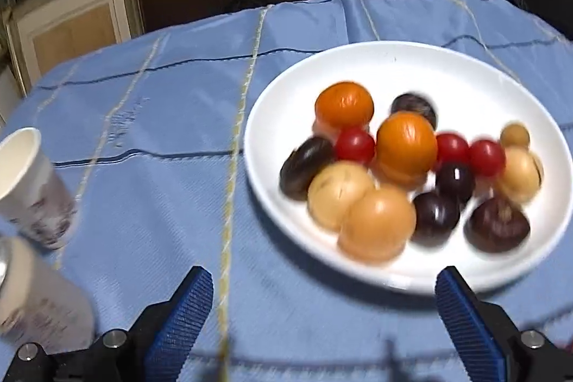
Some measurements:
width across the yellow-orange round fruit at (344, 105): 4.4 cm
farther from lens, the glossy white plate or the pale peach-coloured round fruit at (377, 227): The glossy white plate
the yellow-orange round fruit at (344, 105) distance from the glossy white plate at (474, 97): 14.5 cm
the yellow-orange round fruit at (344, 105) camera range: 24.1 cm
